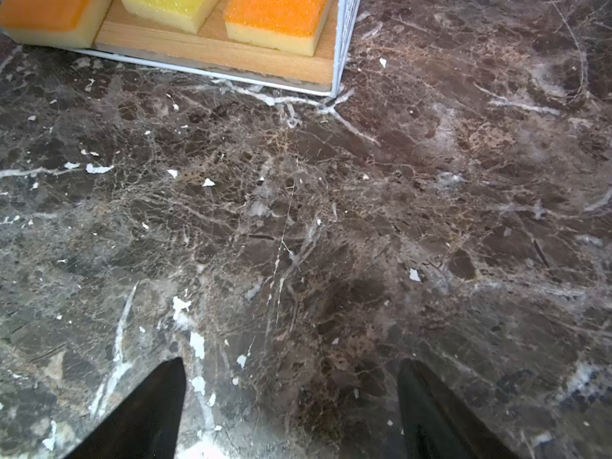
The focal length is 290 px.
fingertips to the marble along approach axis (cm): 10.3
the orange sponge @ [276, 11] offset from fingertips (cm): 0.5 left, 11.7 up, 18.8 forward
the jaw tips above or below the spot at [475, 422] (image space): above
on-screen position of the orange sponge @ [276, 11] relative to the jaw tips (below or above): above
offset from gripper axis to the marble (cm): 11.1 right, 0.1 up
